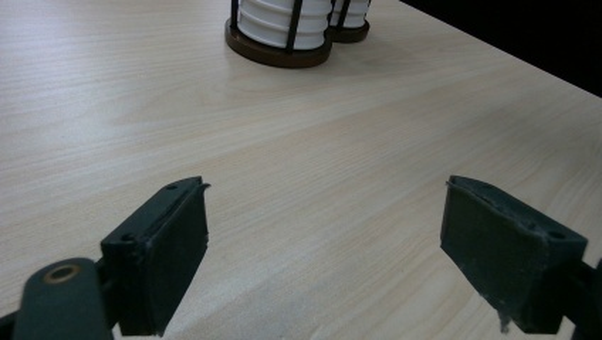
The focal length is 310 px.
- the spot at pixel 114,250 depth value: 0.059 m
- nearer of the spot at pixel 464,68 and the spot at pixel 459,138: the spot at pixel 459,138
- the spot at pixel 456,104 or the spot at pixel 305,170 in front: the spot at pixel 305,170
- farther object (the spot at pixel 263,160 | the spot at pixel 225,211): the spot at pixel 263,160
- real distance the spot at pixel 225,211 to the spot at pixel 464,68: 0.358 m
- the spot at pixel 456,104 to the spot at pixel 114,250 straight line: 0.316 m
